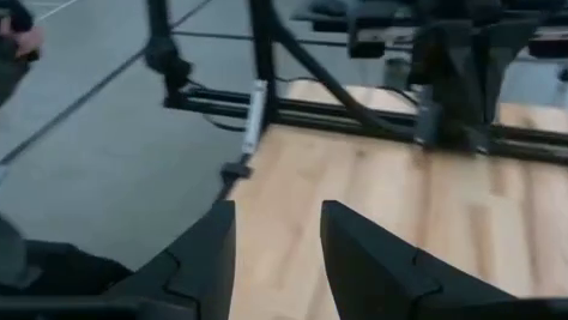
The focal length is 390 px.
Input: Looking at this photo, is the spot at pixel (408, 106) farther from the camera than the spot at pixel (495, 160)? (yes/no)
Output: yes
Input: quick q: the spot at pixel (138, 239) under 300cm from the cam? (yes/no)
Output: yes
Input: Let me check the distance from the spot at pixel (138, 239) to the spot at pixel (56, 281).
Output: Roughly 68cm in a straight line.
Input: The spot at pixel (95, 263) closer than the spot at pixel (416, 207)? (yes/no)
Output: no
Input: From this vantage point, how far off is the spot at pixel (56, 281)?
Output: It's about 95cm away.
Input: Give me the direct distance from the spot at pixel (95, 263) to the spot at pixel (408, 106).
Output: roughly 91cm
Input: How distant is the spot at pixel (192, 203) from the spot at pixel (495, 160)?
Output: It comes to 132cm.
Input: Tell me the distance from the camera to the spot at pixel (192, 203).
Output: Looks like 177cm.
